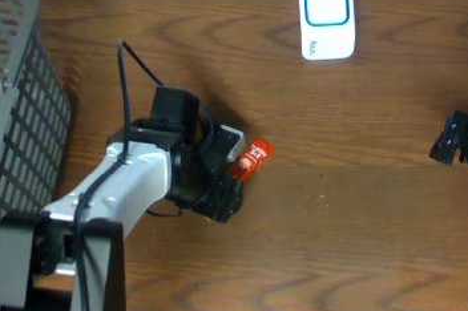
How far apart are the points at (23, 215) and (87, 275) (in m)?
0.074
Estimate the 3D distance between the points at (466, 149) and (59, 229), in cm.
47.0
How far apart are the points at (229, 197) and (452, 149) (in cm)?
30.7
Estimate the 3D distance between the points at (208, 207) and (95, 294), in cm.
36.8
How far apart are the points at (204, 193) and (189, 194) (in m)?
0.029
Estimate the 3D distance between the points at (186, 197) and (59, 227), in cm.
30.7
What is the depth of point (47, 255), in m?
0.509
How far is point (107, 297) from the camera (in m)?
0.475
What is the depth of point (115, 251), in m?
0.481
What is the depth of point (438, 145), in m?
0.812
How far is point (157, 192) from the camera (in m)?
0.642
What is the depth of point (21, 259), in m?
0.472
